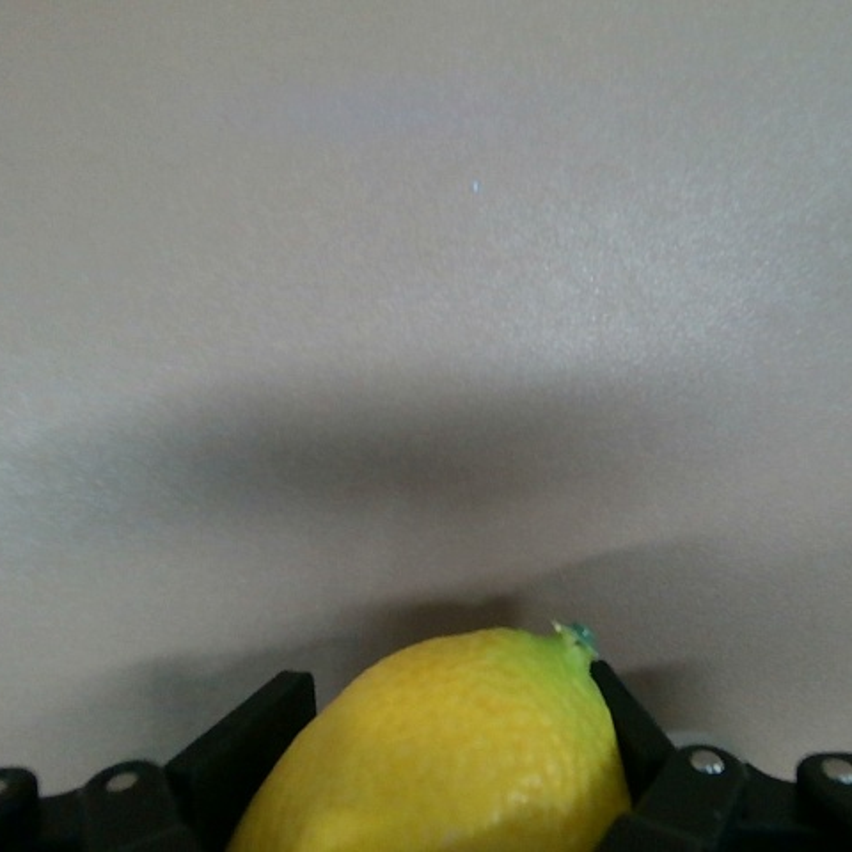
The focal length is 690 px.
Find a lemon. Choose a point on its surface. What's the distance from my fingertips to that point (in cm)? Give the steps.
Where the fingertips would meet: at (445, 679), depth ≈ 16.4 cm
Lemon: at (473, 744), depth ≈ 10.2 cm
Ahead = object depth - fingertip depth = 10.2 - 16.4 = -6.2 cm
Right of the fingertips ≈ 0.8 cm
Down from the fingertips ≈ -1.2 cm
Distance = √(ahead² + right² + down²) = √((-6.2)² + 0.8² + (-1.2)²) = 6.4 cm
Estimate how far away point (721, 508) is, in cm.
15.5
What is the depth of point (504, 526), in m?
0.157
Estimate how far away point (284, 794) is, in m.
0.102
